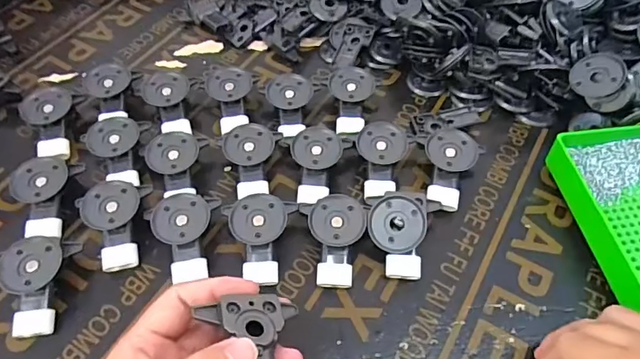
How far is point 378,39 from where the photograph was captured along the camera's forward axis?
1.658 ft

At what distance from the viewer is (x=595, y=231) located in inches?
13.99

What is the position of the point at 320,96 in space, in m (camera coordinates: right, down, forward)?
(0.000, -0.083, 0.469)

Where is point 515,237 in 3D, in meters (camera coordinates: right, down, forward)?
(0.157, 0.047, 0.382)

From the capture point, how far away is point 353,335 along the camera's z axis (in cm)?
33.7

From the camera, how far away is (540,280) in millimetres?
362

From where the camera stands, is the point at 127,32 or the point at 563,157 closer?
the point at 563,157

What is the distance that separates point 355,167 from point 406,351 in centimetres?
17.5

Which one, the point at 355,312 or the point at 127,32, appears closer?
the point at 355,312

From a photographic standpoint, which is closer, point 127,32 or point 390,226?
point 390,226

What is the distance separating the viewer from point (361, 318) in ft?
1.130

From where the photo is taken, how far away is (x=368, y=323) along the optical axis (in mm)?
343

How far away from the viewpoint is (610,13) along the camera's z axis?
1.446 ft

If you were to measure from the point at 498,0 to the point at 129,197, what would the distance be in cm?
39.3

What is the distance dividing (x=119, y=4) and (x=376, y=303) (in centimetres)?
45.3

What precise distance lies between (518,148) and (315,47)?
9.18 inches

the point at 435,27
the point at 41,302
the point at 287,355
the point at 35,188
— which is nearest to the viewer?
the point at 287,355

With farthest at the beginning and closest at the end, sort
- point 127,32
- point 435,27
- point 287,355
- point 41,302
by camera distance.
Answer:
point 127,32 → point 435,27 → point 41,302 → point 287,355

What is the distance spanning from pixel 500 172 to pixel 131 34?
41.3 centimetres

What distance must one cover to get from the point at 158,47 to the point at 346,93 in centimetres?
22.0

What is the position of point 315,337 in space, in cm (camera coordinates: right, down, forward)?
(-0.3, 11.2, 33.7)

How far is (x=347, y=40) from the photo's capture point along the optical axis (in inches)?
19.66

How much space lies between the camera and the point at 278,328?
25.4cm
